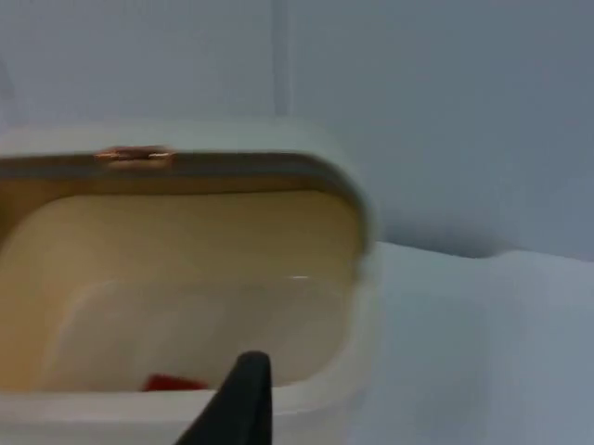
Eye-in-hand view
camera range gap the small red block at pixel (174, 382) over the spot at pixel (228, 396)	45 centimetres
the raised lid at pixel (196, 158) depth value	42 centimetres
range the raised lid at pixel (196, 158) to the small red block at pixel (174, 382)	24 centimetres
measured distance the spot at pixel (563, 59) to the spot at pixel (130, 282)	48 centimetres
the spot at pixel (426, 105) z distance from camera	56 centimetres
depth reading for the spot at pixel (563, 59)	49 centimetres
